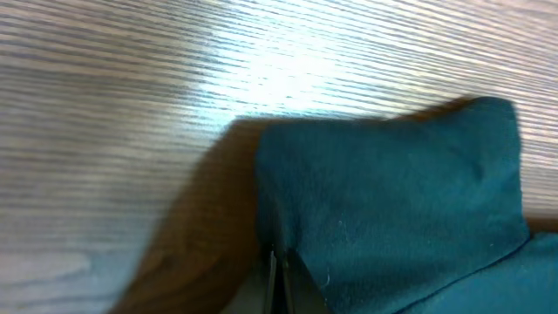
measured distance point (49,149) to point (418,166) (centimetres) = 20
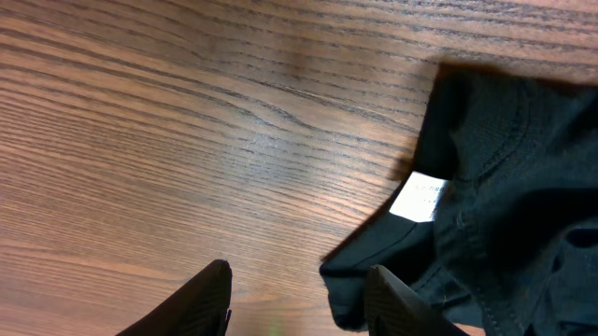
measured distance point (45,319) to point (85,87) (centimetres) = 30
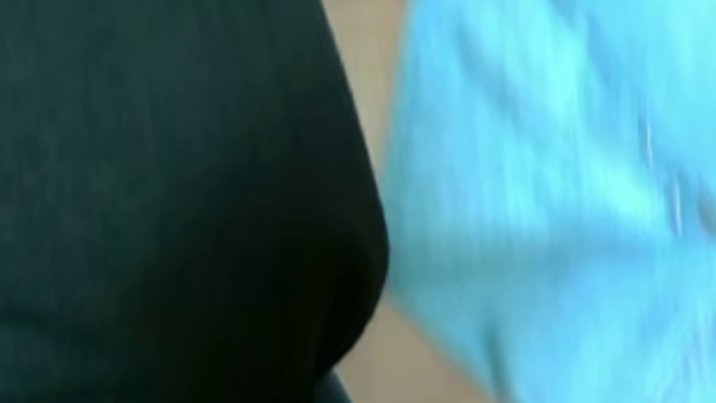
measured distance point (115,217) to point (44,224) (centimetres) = 3
